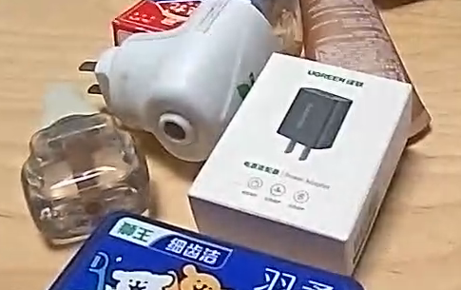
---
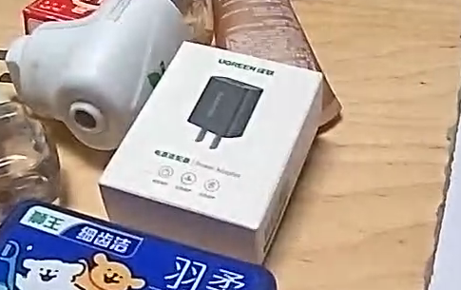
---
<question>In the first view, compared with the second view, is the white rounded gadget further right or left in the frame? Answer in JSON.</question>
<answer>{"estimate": "right"}</answer>
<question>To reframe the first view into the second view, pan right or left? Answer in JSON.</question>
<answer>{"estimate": "right"}</answer>
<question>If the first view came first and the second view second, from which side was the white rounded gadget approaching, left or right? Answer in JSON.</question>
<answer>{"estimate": "right"}</answer>
